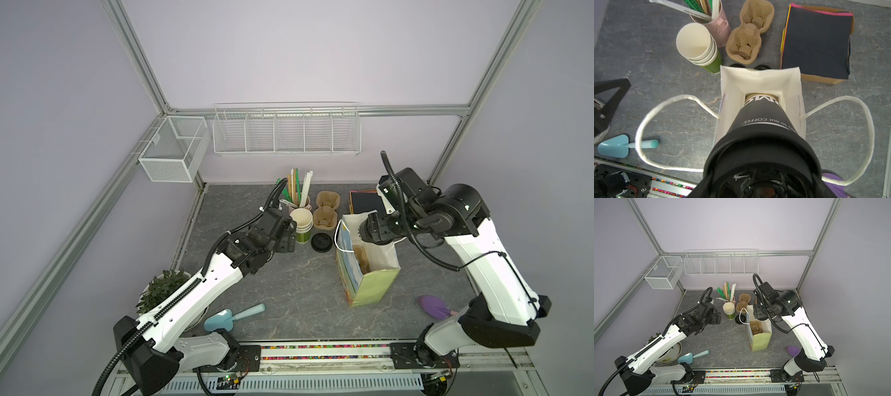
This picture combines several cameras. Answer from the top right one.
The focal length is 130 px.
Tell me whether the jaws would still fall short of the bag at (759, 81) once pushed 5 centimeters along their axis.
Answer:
Yes.
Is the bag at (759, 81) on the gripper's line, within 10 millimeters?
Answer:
No.
